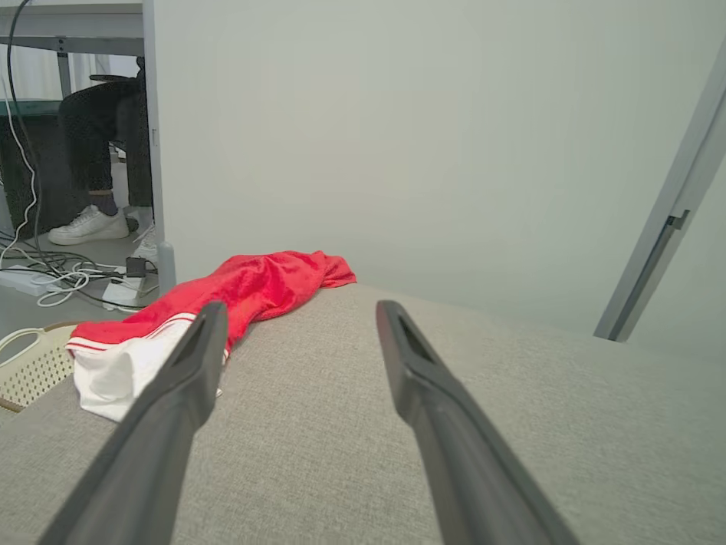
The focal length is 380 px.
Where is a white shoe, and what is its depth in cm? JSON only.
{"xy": [93, 225], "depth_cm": 147.3}
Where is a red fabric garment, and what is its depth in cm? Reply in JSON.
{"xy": [264, 285], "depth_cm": 43.6}
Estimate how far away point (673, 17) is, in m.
0.514
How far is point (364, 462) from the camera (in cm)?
24.9
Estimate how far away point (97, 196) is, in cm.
144.6
